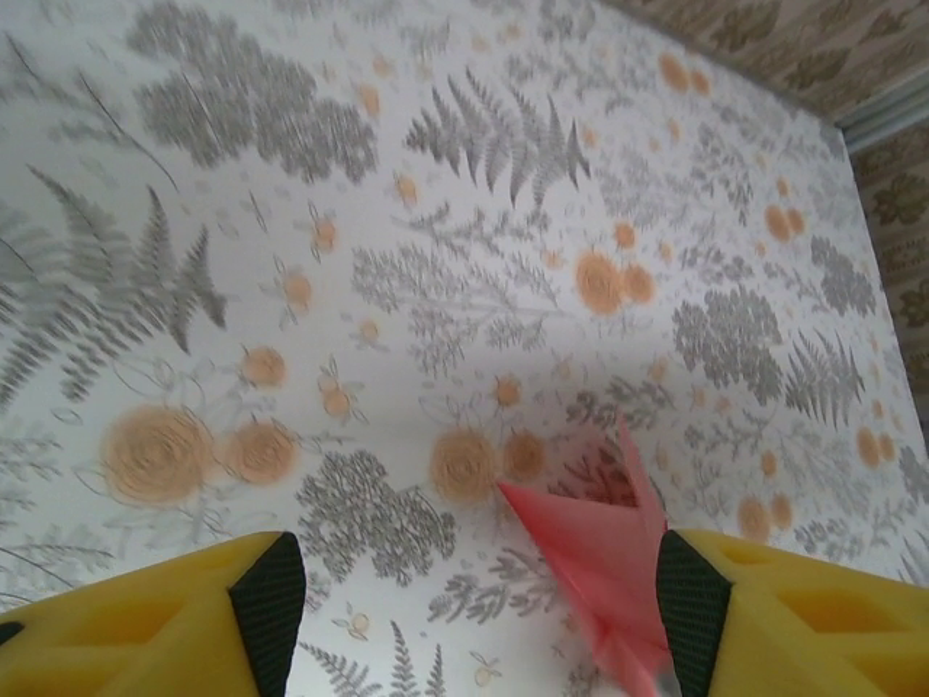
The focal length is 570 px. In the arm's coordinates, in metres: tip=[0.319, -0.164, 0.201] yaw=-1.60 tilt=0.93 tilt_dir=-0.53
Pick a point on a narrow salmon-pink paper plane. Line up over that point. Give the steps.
Narrow salmon-pink paper plane: pixel (617, 613)
Going straight down, the gripper lands at: (246, 550)
Offset right in the image ≈ 0.192 m
Offset up in the image ≈ -0.034 m
Image right, in the arm's axes = (cos(yaw), sin(yaw)) = (cos(-1.60), sin(-1.60)) = (-0.029, -1.000)
Image up, in the arm's axes = (-sin(yaw), cos(yaw)) = (1.000, -0.029)
Move = offset right × image right + offset up × image up = 0.192 × (-0.029, -1.000) + (-0.034) × (1.000, -0.029) = (-0.040, -0.191) m
Target = tip + move = (0.319, -0.164) + (-0.040, -0.191) = (0.279, -0.355) m
Length of the move = √((-0.040)² + (-0.191)²) = 0.195 m
Lined up to begin with (within 0.02 m)? 0.195 ≥ 0.02, so no
